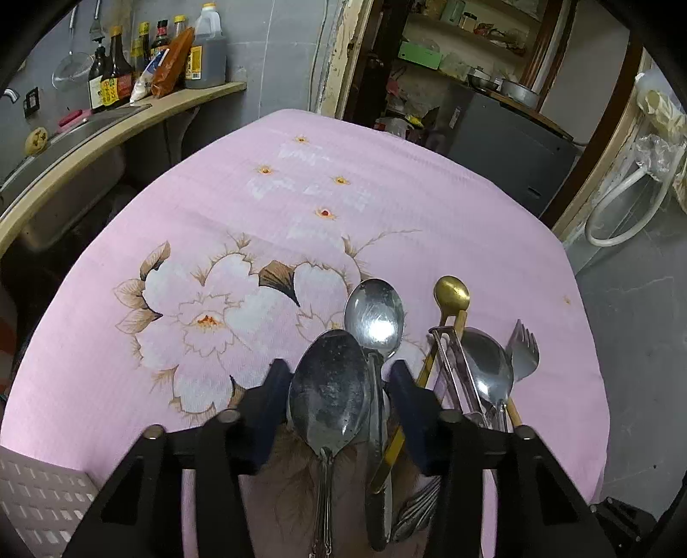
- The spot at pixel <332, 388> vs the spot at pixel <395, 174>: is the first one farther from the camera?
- no
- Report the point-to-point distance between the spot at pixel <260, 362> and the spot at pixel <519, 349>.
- 16.1 cm
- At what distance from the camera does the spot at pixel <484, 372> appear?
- 13.8 cm
